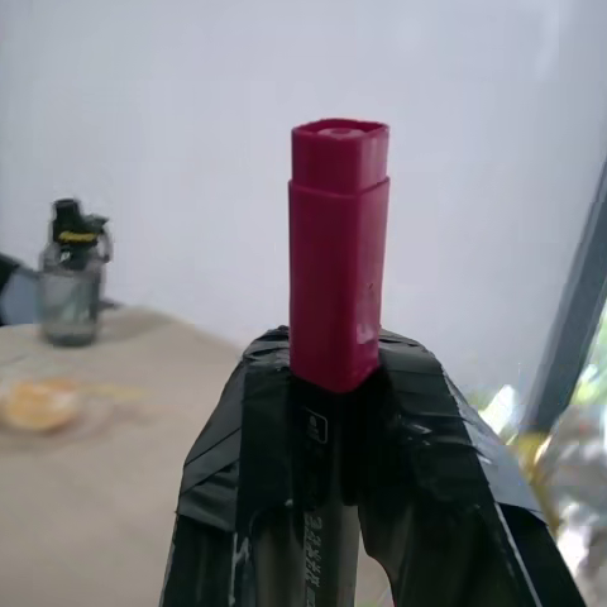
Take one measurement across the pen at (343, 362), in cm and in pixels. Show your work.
Actual size ≈ 1.3 cm
Endpoints: (291, 362), (378, 363)
Size in pixels = sqrt((378 - 291)^2 + (363 - 362)^2) = 87 px
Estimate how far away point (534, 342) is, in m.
0.658
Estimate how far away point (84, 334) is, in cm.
70.4
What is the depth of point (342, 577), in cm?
8.0
